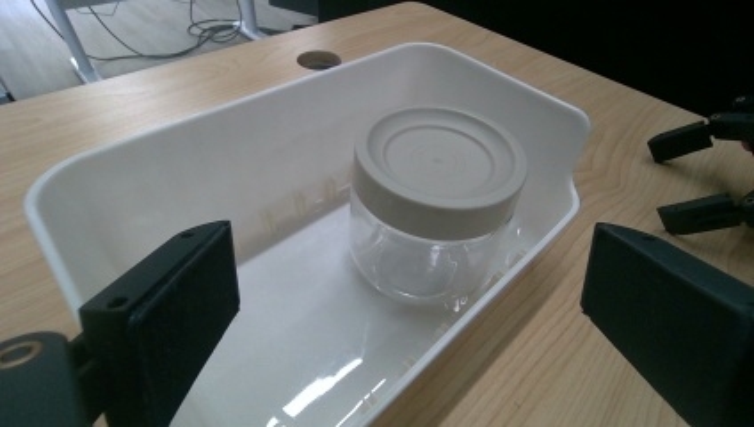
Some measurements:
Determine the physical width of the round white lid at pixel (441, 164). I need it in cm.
7.2 cm

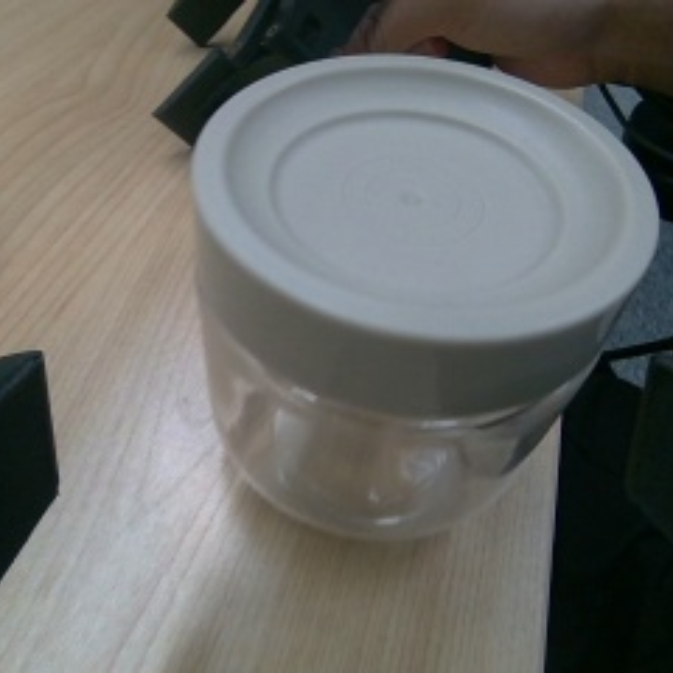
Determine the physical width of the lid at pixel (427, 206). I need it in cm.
7.2 cm

